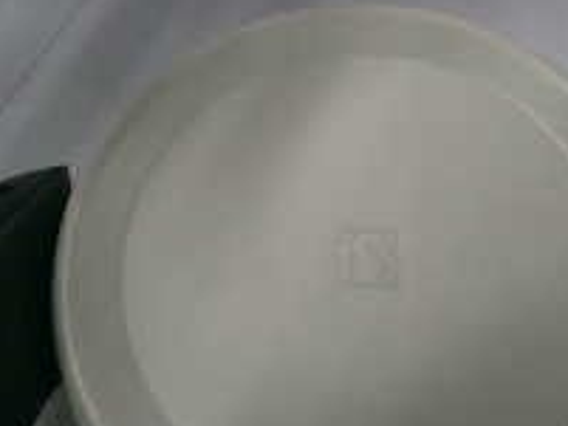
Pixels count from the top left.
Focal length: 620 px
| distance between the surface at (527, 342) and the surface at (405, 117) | 3 centimeters |
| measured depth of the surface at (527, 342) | 7 centimeters |
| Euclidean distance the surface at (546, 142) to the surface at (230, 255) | 5 centimeters |
